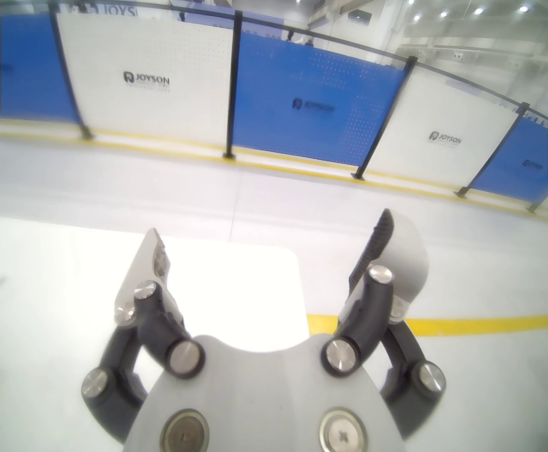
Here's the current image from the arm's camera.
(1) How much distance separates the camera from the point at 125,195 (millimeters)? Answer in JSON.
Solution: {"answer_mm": 1486}
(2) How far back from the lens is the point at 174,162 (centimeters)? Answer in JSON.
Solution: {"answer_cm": 186.7}
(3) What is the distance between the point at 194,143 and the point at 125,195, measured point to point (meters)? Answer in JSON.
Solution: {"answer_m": 0.908}
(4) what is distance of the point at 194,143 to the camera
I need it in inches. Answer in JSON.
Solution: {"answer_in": 82.9}
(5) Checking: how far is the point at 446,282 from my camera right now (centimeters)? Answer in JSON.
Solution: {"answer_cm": 134.0}
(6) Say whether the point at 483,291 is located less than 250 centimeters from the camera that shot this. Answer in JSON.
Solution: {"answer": true}
